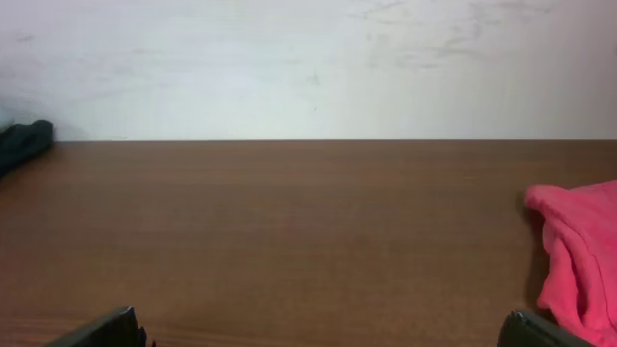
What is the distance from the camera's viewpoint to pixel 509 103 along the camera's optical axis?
559 millimetres

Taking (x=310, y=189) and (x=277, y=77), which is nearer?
(x=310, y=189)

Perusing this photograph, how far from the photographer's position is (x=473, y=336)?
11.09 inches

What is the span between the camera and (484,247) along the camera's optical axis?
0.368 meters

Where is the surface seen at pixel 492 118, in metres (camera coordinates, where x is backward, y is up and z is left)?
(-0.574, 0.082, -0.275)

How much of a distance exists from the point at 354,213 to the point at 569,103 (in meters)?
0.370

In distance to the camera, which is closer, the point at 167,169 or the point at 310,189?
the point at 310,189

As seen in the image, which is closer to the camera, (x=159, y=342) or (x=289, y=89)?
(x=159, y=342)

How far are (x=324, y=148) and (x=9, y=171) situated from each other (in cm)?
47.6

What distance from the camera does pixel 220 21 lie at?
572mm

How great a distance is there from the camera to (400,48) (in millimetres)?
550

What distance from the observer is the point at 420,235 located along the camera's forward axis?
15.42 inches

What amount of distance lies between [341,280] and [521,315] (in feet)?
0.875

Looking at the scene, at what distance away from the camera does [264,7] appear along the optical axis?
0.554 metres

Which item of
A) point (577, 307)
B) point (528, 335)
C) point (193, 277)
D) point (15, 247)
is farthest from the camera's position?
point (15, 247)

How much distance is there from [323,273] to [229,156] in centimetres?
29.8

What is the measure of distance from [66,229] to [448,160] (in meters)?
0.484

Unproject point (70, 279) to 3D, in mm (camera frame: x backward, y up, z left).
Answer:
(-370, -100, 226)

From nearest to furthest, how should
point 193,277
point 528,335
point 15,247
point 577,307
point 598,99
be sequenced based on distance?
point 528,335, point 577,307, point 193,277, point 15,247, point 598,99

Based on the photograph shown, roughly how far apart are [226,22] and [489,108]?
404mm

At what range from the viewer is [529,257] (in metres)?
0.352

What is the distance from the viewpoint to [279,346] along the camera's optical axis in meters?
0.287

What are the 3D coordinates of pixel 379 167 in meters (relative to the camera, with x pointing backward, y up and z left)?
(-0.530, 0.008, -0.098)
